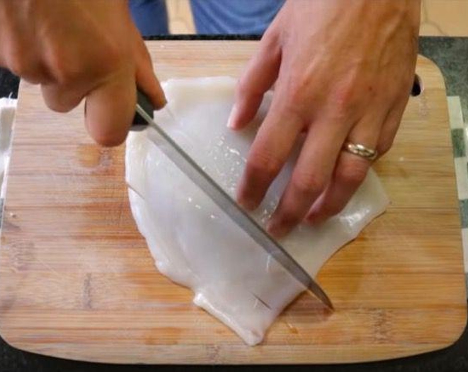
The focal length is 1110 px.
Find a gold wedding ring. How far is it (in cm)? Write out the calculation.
Location: (360, 150)
Endpoints: (343, 144), (377, 156)
Size in pixels = √((377 - 343)² + (156 - 144)²) = 36 px
Real size ≈ 2.3 cm
Distance = focal length × real size / size in pixels = 1110 × 2.3 / 36 = 70.9 cm
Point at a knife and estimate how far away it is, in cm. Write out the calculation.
Location: (222, 196)
Endpoints: (136, 110), (332, 309)
Size in pixels = √((332 - 136)² + (309 - 110)²) = 279 px
Real size ≈ 18.6 cm
Distance = focal length × real size / size in pixels = 1110 × 18.6 / 279 = 74.0 cm
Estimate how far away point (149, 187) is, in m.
0.772
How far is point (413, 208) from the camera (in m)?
0.789
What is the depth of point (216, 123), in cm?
77.9
